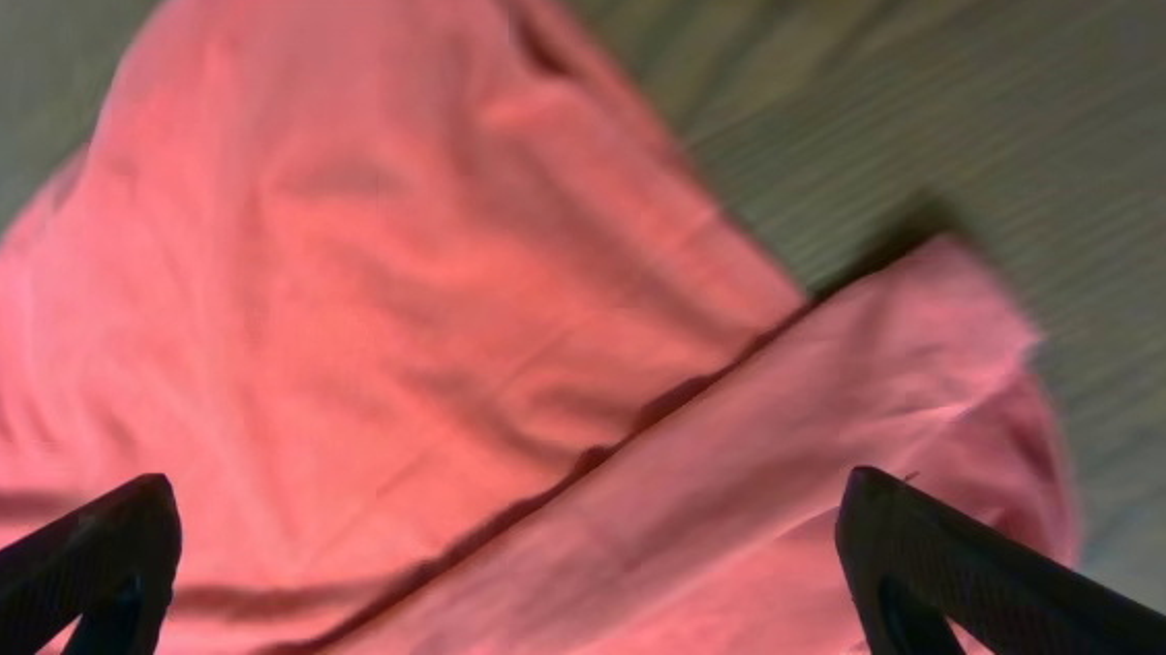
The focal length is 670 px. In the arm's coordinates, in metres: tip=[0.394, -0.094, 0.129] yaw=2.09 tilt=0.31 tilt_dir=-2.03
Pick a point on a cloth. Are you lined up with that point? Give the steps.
Cloth: at (377, 279)
Spot straight below the gripper: (578, 314)
Offset right in the picture ≈ -0.073 m
Offset up in the picture ≈ 0.009 m
Picture right, in the arm's axes = (cos(yaw), sin(yaw)) = (cos(2.09), sin(2.09)) = (-0.496, 0.868)
Picture up, in the arm's axes = (-sin(yaw), cos(yaw)) = (-0.868, -0.496)
Move = offset right × picture right + offset up × picture up = -0.073 × (-0.496, 0.868) + 0.009 × (-0.868, -0.496) = (0.028, -0.068) m
New position = tip + move = (0.394, -0.094) + (0.028, -0.068) = (0.422, -0.162) m
Length of the move = √(0.028² + (-0.068)²) = 0.074 m
Lined up (within 0.02 m)? 0.074 ≥ 0.02, so no
